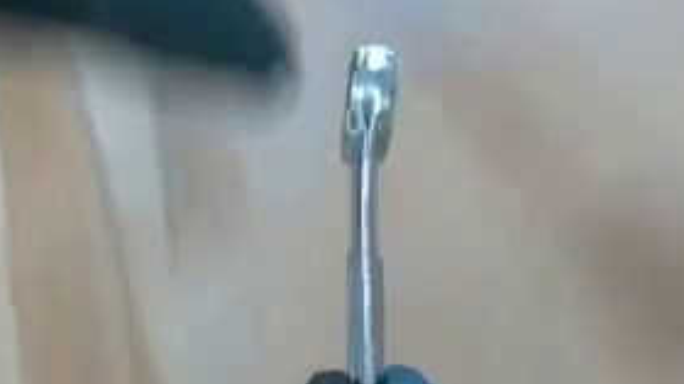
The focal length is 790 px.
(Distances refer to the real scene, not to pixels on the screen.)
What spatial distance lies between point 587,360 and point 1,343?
14.8 centimetres

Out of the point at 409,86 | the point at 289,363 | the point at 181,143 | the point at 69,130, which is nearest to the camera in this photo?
the point at 289,363

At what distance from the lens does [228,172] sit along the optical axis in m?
0.197

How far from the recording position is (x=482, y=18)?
0.185m

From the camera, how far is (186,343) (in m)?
0.175

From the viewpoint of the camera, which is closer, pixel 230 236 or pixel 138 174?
pixel 230 236

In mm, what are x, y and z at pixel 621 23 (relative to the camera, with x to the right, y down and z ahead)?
(57, -34, 167)

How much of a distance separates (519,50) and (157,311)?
10.0cm

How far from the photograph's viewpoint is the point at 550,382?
13.4cm

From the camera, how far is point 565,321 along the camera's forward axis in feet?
0.456

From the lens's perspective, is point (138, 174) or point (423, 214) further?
point (138, 174)

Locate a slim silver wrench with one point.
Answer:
(372, 204)

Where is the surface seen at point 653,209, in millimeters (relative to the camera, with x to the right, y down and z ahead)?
(55, 3, 142)

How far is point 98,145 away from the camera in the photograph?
22.7 cm

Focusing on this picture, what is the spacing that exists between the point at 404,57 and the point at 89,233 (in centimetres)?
9.3

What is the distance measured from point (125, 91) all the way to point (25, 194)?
0.042m

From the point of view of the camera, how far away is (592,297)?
0.139 metres

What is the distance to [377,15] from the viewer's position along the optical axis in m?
0.202
